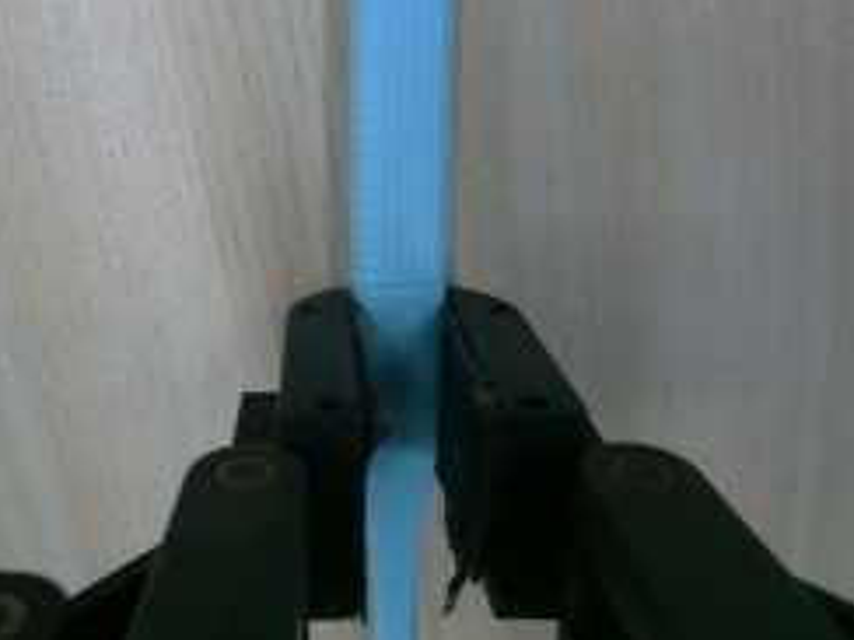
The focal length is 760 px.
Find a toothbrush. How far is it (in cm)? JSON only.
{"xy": [400, 253], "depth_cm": 9.0}
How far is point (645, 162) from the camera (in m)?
0.104
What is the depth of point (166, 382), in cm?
11.3
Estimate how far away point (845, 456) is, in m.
0.117
